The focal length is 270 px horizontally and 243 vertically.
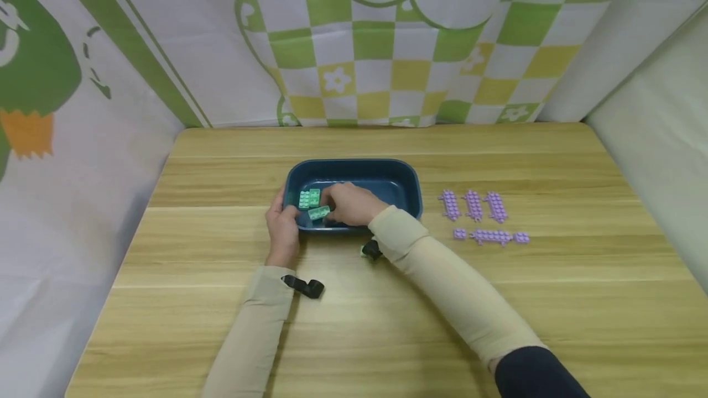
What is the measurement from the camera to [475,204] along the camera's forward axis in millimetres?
521

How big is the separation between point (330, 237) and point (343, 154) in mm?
220

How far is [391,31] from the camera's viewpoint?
458 millimetres

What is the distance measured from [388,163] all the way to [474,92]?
28.1 centimetres

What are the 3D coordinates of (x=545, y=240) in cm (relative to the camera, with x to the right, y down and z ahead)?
(36.3, 8.5, 49.5)

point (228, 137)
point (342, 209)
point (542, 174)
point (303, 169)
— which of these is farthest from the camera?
point (228, 137)

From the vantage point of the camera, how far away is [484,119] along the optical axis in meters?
0.65

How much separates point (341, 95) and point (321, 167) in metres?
0.18

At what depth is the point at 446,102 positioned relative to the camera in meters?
0.61

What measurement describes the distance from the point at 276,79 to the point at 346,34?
0.536 ft

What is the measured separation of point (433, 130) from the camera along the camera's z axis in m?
0.65

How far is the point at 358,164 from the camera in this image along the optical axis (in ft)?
1.68

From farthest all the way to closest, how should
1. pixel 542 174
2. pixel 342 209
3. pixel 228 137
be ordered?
pixel 228 137, pixel 542 174, pixel 342 209

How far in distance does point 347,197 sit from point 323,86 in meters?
0.28

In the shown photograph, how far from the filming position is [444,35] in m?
0.45

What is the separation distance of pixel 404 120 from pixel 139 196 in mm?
597

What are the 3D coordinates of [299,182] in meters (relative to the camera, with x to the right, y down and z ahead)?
(-0.098, -0.036, 0.516)

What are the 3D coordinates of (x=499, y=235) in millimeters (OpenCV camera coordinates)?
(275, 75, 489)

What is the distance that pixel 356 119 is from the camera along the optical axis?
0.62 m

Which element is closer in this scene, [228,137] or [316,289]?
[316,289]

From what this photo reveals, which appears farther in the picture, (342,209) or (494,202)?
(494,202)

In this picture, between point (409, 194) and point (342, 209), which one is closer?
point (342, 209)

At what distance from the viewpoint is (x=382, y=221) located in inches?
14.94
